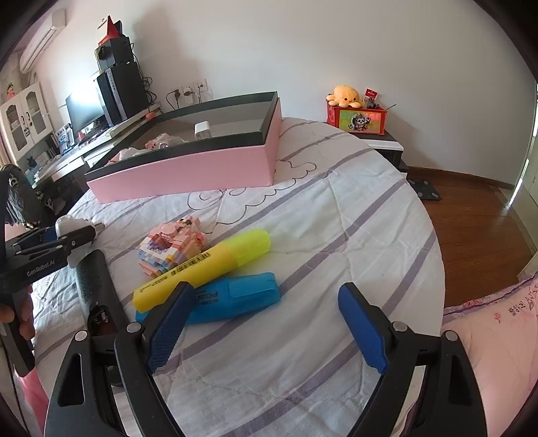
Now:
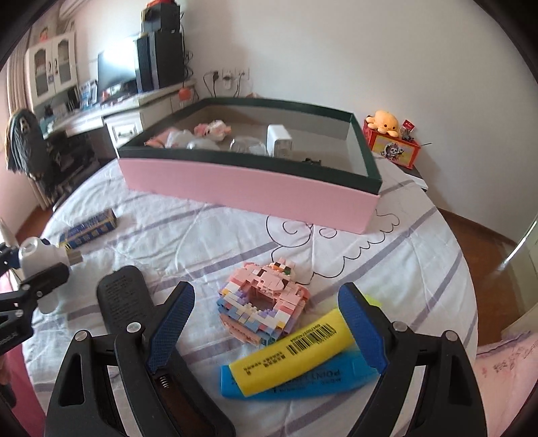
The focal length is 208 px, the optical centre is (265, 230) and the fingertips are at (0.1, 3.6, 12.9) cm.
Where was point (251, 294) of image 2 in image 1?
[161, 243]
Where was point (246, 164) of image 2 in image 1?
[166, 156]
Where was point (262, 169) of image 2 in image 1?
[177, 156]
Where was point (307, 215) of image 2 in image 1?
[217, 182]
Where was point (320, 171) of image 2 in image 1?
[214, 142]
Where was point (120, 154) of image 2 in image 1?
[88, 178]
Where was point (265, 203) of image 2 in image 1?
[187, 183]
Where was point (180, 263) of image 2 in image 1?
[127, 240]
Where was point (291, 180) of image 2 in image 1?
[196, 157]
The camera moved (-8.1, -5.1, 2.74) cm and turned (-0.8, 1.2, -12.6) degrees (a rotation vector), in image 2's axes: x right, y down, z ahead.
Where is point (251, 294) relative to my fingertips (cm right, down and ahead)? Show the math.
Same point in image 1: (161, 243)
Lens distortion: too large to triangulate
Depth by eye ~ 12.3 cm
Right of the camera = (x - centre x) * depth / focal length = (251 - 265) * 12.3 / 208 = -0.8 cm
Down from the camera = (y - centre y) * depth / focal length = (294 - 230) * 12.3 / 208 = 3.8 cm
From the fingertips = (right, down, depth) - fingertips = (-0.8, 3.8, 12.3) - (0.1, 3.6, 12.9) = (-0.9, 0.2, -0.6) cm
Between the fingers? yes
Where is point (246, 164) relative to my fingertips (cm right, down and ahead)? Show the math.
Same point in image 1: (166, 156)
Lens distortion: too large to triangulate
Depth by eye ~ 16.5 cm
Right of the camera ~ -1.5 cm
Down from the camera ~ -5.5 cm
From the fingertips = (right, down, depth) - fingertips = (-1.5, -5.5, 16.5) - (0.1, 3.6, 12.9) = (-1.6, -9.1, 3.6) cm
Between the fingers? no
